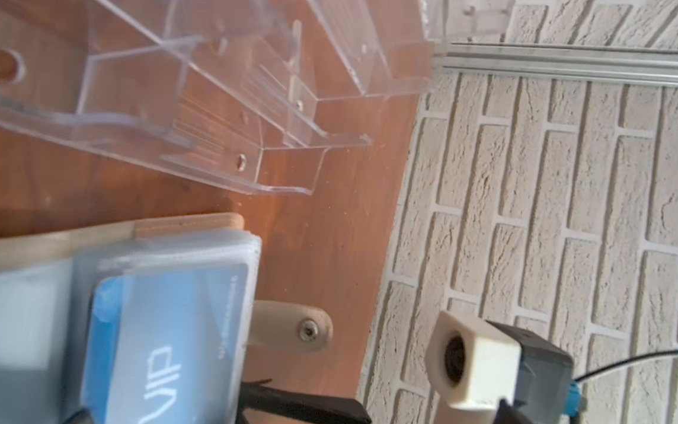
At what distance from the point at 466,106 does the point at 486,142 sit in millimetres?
67

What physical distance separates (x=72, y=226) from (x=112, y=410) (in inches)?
1.78

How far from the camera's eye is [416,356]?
64.8 centimetres

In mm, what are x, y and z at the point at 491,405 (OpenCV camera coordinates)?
(57, 69, 163)

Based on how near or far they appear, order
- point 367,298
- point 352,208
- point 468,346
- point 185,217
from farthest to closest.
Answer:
1. point 367,298
2. point 352,208
3. point 468,346
4. point 185,217

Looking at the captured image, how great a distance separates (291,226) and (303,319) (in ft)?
0.226

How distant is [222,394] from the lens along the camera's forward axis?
134 millimetres

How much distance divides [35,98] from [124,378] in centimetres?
6.7

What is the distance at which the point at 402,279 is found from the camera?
0.671 m

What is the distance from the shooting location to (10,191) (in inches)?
3.21

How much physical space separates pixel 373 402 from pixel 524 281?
289 millimetres

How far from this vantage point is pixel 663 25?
22.03 inches

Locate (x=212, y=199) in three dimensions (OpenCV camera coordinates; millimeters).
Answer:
(-52, -5, 158)

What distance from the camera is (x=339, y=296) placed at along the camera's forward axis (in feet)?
1.304

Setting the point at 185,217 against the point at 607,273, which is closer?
the point at 185,217

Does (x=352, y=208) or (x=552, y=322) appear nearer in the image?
(x=352, y=208)

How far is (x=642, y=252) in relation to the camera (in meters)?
0.602

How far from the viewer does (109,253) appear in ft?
0.322

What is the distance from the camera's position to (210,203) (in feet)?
0.511

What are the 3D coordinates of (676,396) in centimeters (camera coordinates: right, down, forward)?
(42.6, 21.8, 56.8)

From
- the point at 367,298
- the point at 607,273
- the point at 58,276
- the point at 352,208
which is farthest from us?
the point at 607,273
